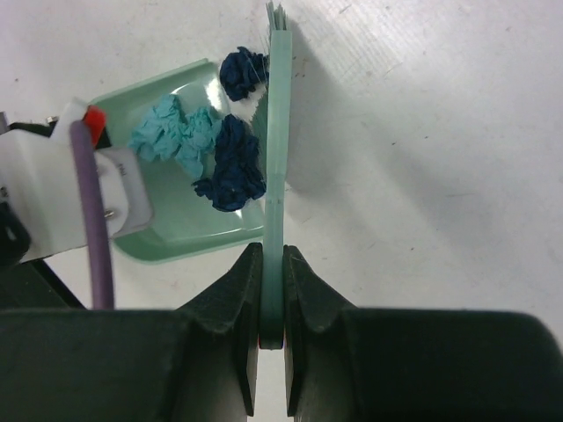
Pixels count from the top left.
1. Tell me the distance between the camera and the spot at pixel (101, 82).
29.1 centimetres.
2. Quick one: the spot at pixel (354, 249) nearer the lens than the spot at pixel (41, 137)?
No.
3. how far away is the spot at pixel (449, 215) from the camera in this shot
24.1 centimetres.
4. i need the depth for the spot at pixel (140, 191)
16.5 centimetres.
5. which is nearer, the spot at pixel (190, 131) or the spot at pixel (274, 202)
The spot at pixel (274, 202).
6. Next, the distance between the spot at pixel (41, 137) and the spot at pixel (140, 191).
4.5 centimetres.
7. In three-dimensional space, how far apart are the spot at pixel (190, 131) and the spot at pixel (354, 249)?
15.7 centimetres.
